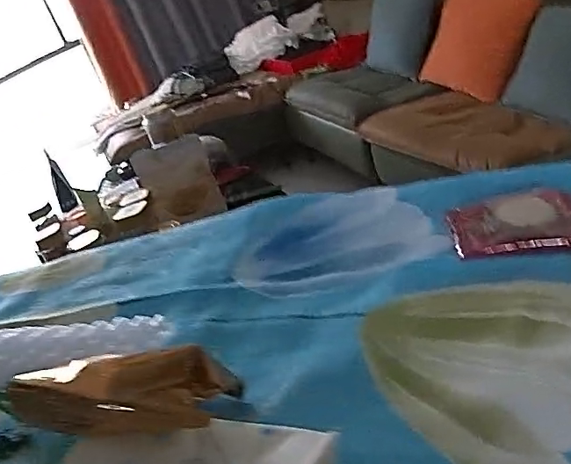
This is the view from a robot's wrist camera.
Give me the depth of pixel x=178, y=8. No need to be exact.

11 feet

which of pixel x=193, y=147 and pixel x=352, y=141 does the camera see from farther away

pixel x=352, y=141

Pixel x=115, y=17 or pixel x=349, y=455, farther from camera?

pixel x=115, y=17

